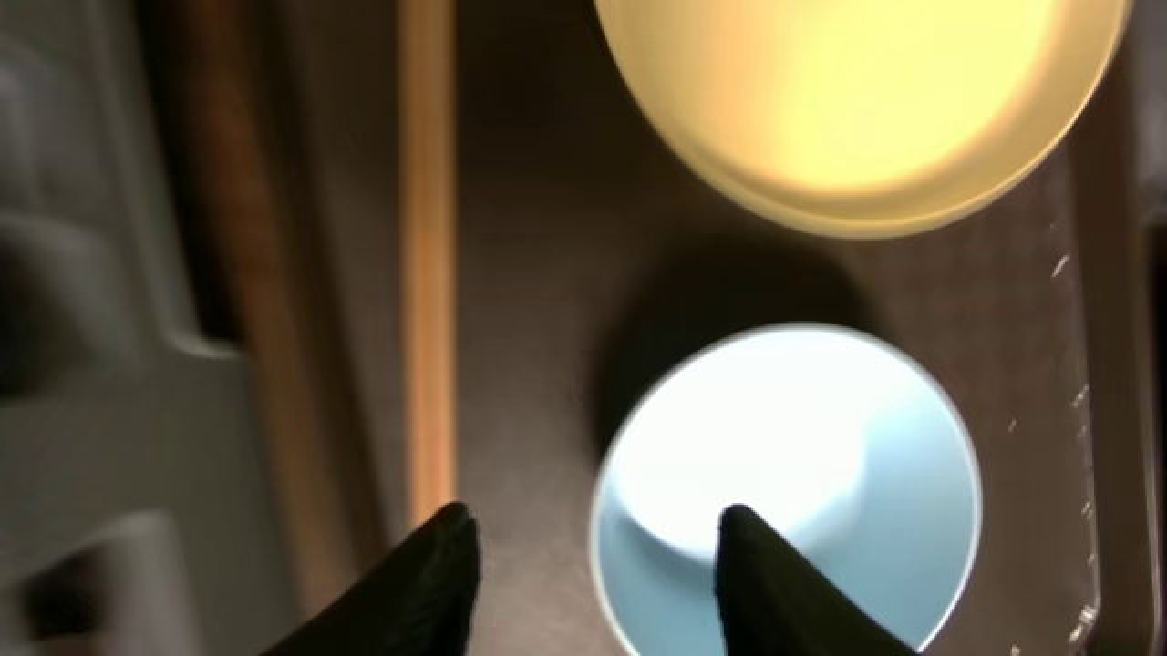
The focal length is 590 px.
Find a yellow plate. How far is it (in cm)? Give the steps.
Pixel: (865, 112)
Edges: (650, 118), (1074, 118)
Span in pixels = 1074 - 650 = 424 px
Actual span ~ 14.4 cm
Distance from the camera = focal length * actual span / span in pixels = 590 * 14.4 / 424 = 20.0 cm
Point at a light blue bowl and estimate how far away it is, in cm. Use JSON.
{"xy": [901, 556], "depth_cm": 20.5}
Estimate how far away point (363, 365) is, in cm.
19.9
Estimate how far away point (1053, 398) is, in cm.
22.8
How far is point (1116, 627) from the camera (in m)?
0.237
